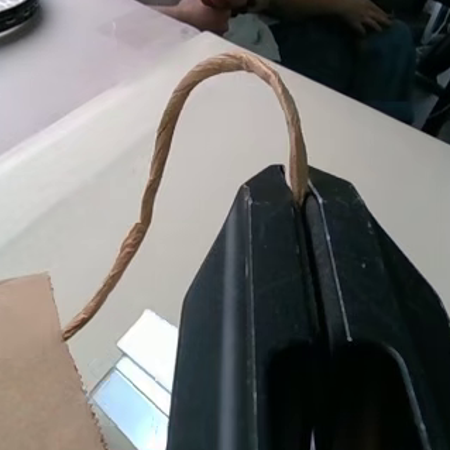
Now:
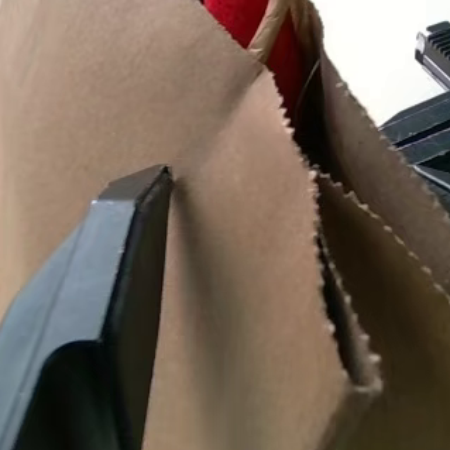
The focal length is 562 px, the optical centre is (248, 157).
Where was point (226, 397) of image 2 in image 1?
out of view
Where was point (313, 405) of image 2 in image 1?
out of view
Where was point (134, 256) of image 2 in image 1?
on the gripper
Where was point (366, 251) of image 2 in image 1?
moved
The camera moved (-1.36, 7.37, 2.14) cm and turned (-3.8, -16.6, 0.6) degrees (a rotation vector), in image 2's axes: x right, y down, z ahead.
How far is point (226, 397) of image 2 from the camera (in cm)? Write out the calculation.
Same point in image 1: out of view, so can't triangulate
Estimated depth ~ 9.1 cm
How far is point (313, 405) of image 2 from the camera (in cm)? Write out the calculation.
Same point in image 1: out of view, so can't triangulate
Estimated depth ~ 6.7 cm
